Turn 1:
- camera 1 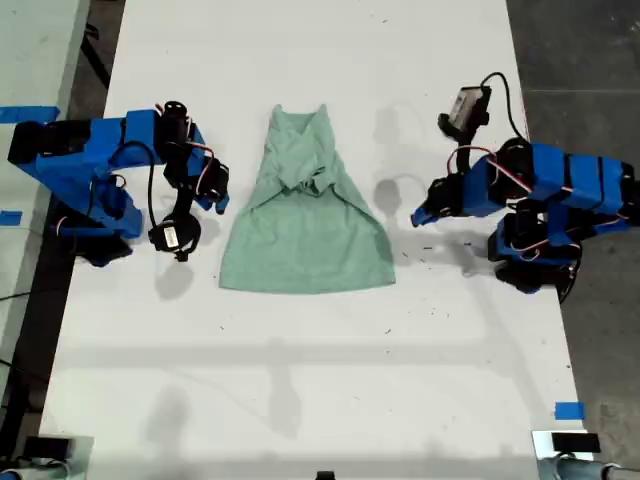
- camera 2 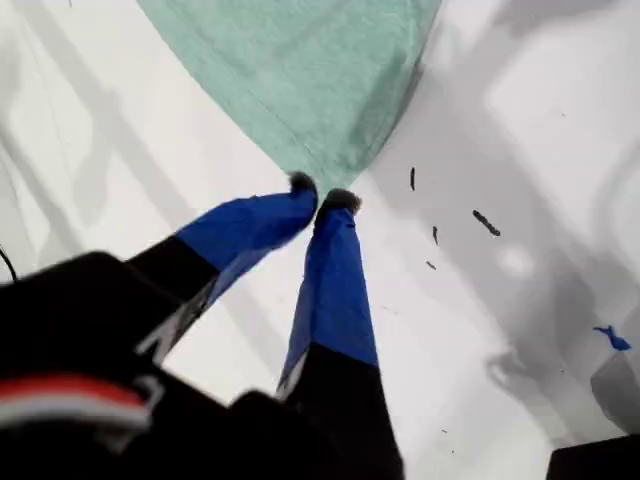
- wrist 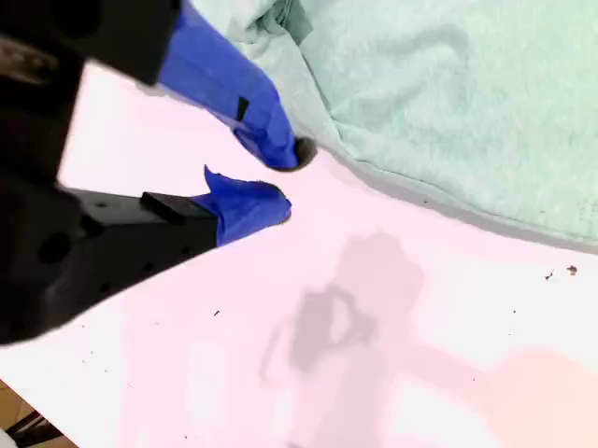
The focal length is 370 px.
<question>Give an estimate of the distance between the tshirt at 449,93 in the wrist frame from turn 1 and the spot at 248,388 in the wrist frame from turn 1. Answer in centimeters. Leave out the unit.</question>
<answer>18.4</answer>
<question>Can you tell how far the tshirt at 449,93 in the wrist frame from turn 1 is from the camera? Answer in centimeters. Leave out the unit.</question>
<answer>14.6</answer>
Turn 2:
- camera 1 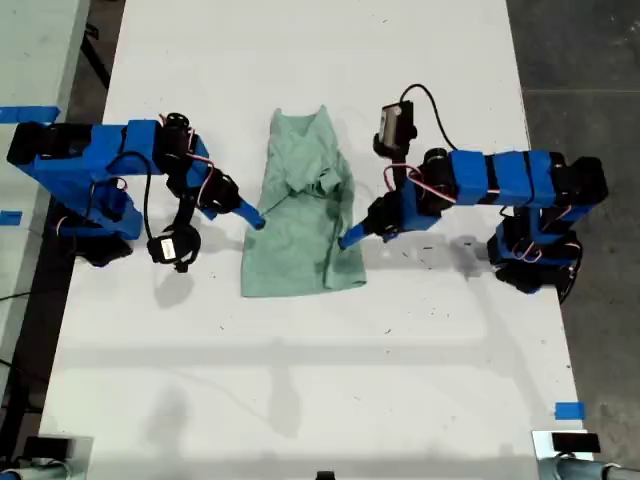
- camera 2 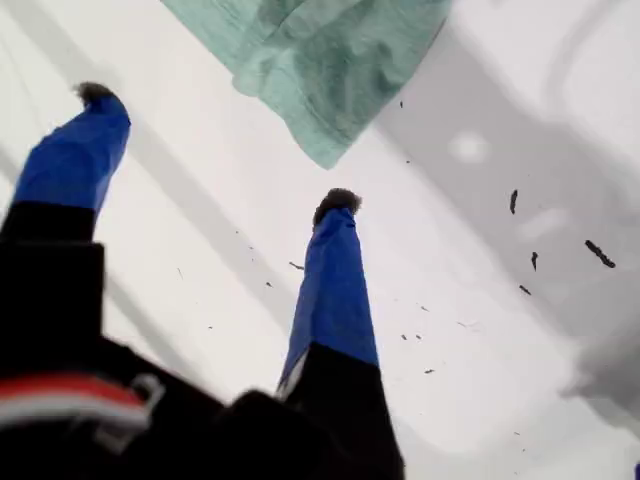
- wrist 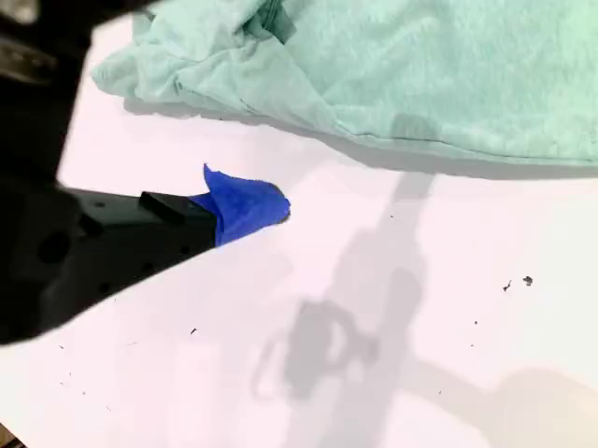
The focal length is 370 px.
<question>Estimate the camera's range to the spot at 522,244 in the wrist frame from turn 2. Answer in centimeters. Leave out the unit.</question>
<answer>14.1</answer>
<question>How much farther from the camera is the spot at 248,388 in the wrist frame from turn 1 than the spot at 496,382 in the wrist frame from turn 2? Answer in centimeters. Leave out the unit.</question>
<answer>7.1</answer>
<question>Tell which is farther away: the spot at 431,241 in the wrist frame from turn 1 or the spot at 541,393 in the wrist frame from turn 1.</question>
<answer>spot at 431,241 in the wrist frame from turn 1</answer>
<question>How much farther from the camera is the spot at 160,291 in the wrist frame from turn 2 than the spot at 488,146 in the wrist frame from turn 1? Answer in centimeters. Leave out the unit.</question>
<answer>9.6</answer>
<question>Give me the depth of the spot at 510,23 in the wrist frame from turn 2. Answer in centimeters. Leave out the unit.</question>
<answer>13.8</answer>
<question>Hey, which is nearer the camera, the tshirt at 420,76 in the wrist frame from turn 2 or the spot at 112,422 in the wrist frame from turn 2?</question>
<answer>tshirt at 420,76 in the wrist frame from turn 2</answer>
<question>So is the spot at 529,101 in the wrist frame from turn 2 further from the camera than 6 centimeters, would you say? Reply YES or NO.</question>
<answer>YES</answer>
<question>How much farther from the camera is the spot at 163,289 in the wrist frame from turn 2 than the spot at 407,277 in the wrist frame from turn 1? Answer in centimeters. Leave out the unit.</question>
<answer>6.9</answer>
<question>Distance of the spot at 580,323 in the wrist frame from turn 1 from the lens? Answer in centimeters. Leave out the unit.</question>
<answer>12.9</answer>
